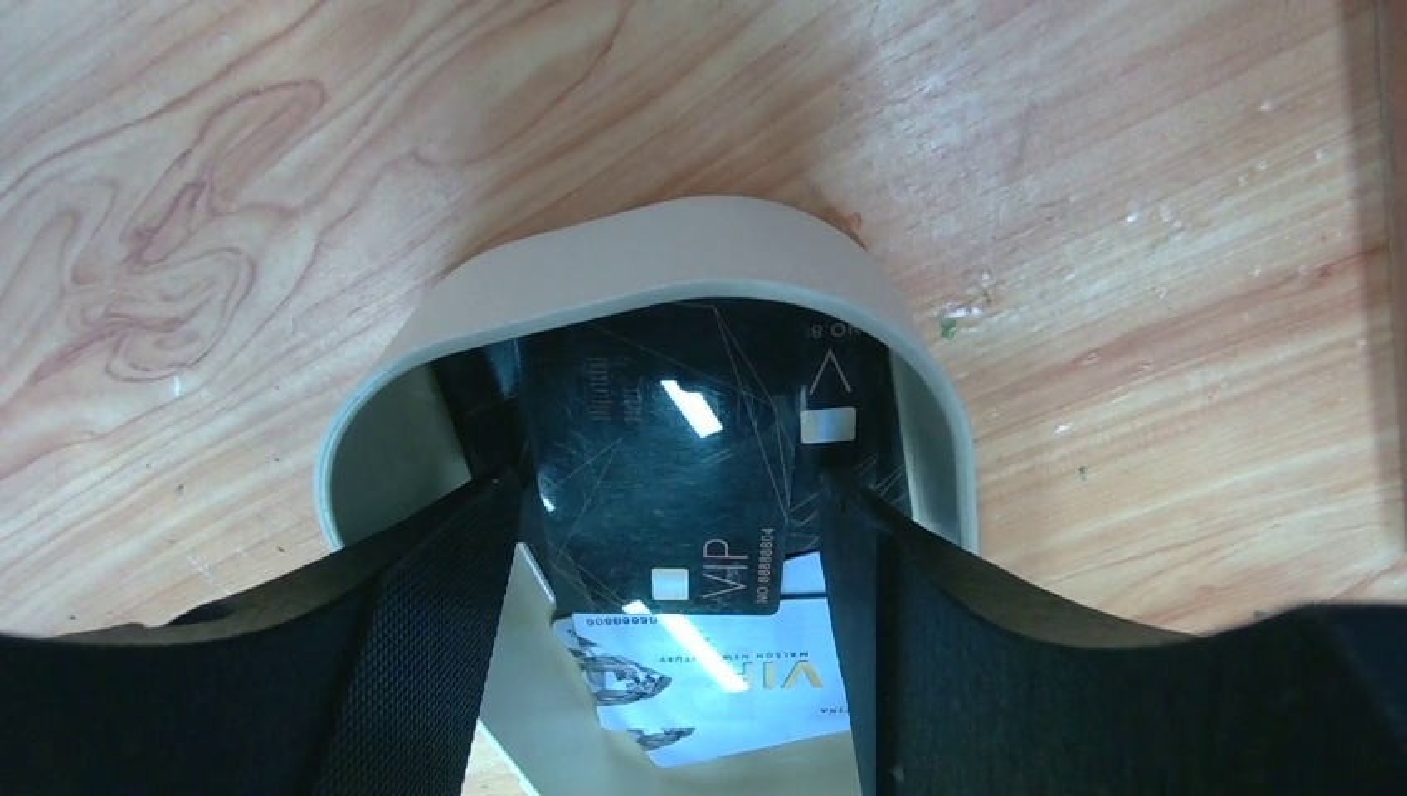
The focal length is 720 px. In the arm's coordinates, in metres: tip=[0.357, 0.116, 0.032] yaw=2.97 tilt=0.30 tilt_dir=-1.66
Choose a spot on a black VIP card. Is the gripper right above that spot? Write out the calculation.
Black VIP card: pixel (696, 402)
Spot straight below the gripper: (669, 480)
Error right in the picture ~ 0.006 m
Error up in the picture ~ 0.020 m
Picture right, in the arm's axes = (cos(yaw), sin(yaw)) = (cos(2.97), sin(2.97)) = (-0.985, 0.171)
Picture up, in the arm's axes = (-sin(yaw), cos(yaw)) = (-0.171, -0.985)
Move = error right * picture right + error up * picture up = 0.006 * (-0.985, 0.171) + 0.020 * (-0.171, -0.985) = (-0.009, -0.019) m
Target = tip + move = (0.357, 0.116) + (-0.009, -0.019) = (0.348, 0.097) m
Length of the move = sqrt((-0.009)**2 + (-0.019)**2) = 0.021 m
Lined up (within 0.02 m)? 0.021 >= 0.02, so no
